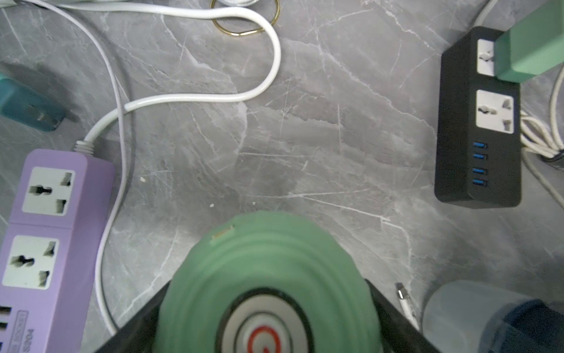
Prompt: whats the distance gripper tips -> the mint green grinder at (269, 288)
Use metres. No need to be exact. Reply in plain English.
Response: The distance separating the mint green grinder at (269, 288) from the fingertips is 0.04 m.

